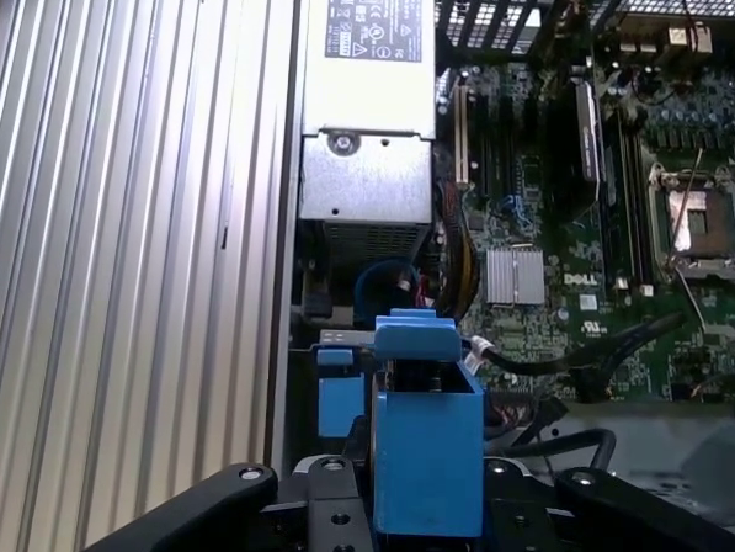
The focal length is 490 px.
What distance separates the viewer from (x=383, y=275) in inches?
11.84

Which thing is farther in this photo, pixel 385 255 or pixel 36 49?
pixel 36 49

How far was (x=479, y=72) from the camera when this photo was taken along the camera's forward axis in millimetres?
411

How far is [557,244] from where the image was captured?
383 mm

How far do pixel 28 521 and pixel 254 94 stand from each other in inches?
14.76

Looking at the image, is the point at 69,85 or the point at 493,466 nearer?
the point at 493,466

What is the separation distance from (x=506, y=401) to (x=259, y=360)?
0.189m

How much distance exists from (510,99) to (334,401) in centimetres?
30.7

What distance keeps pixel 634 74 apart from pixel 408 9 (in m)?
0.255

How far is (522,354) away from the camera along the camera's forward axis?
0.364 m

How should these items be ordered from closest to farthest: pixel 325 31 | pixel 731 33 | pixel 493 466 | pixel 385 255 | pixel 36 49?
pixel 493 466, pixel 325 31, pixel 385 255, pixel 731 33, pixel 36 49

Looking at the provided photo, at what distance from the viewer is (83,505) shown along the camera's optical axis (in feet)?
1.132

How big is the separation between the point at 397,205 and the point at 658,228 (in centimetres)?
27.0

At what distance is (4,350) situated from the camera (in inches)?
14.51

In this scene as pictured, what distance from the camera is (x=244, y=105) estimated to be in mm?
426

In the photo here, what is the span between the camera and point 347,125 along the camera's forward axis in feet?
0.779

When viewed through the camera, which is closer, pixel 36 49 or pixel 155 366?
pixel 155 366

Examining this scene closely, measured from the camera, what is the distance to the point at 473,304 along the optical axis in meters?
0.371

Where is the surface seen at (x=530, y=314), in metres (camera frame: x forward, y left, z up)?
(0.370, -0.124, -0.030)

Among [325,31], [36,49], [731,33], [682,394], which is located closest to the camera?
[325,31]

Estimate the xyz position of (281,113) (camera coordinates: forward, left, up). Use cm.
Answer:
(42.5, 7.5, 14.1)

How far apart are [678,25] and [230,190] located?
391mm

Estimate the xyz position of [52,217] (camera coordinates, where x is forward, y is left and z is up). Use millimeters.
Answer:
(392, 256, 47)
